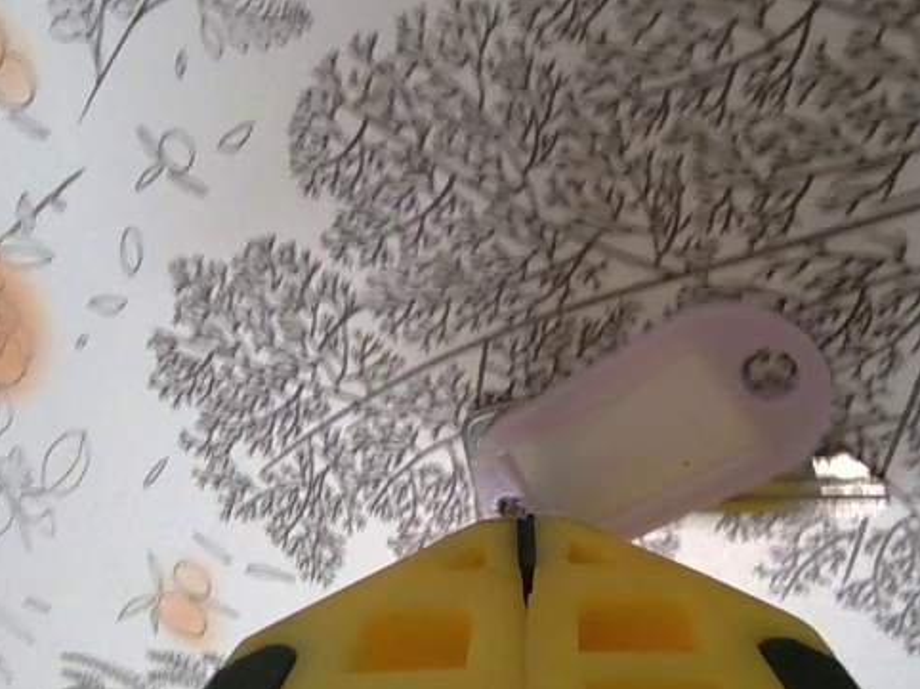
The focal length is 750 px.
| distance from camera to the pale lilac tag | 9.1 cm |
| the pale lilac tag physical width | 2.3 cm |
